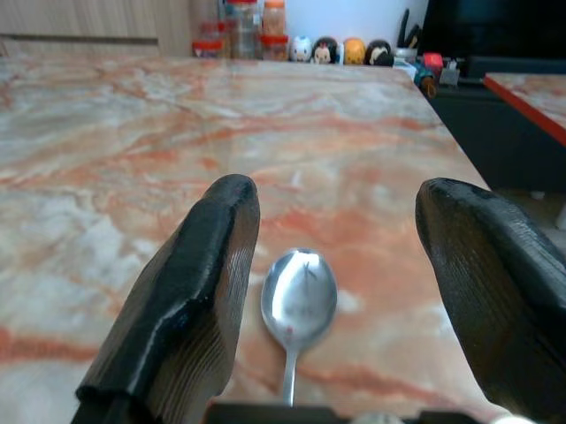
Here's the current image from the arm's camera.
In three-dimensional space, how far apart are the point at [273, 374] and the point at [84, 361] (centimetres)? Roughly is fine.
8
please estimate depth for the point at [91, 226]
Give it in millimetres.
244
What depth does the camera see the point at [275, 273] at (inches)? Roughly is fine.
8
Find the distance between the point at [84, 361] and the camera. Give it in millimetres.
158
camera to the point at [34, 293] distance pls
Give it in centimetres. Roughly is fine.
19
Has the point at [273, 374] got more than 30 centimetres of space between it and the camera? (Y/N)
N
